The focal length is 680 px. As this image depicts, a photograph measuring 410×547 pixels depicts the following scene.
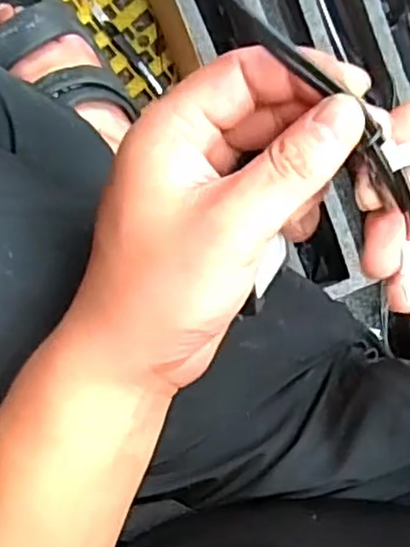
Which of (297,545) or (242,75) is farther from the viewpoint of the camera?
(297,545)

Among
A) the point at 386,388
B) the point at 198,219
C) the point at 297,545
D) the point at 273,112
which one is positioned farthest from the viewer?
the point at 386,388

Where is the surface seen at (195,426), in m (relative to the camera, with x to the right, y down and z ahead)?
(-0.005, 0.075, 0.328)

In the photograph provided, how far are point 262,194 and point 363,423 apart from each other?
14.7 centimetres

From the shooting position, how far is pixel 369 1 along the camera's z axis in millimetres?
653

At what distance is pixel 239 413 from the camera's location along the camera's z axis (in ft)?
1.09

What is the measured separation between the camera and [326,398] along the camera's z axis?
0.34m

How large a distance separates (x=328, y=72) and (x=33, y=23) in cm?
51.2

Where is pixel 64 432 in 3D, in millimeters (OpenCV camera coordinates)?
(-52, 59, 245)

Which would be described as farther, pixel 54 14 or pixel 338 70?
pixel 54 14

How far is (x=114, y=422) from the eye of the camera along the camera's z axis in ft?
0.84

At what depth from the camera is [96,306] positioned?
245 mm

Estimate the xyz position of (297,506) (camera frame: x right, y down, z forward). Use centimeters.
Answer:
(4.6, 11.6, 33.3)

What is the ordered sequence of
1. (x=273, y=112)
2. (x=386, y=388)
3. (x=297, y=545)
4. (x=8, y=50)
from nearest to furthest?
(x=273, y=112)
(x=297, y=545)
(x=386, y=388)
(x=8, y=50)

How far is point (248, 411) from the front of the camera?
334mm

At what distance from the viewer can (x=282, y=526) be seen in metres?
0.32

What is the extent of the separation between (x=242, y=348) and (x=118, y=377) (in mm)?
104

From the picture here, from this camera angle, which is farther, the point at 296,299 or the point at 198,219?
the point at 296,299

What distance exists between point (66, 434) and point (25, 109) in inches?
9.62

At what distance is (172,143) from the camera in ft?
0.81

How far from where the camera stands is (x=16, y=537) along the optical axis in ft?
0.80

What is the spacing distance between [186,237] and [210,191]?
0.02 meters

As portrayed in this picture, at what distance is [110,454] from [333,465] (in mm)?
125
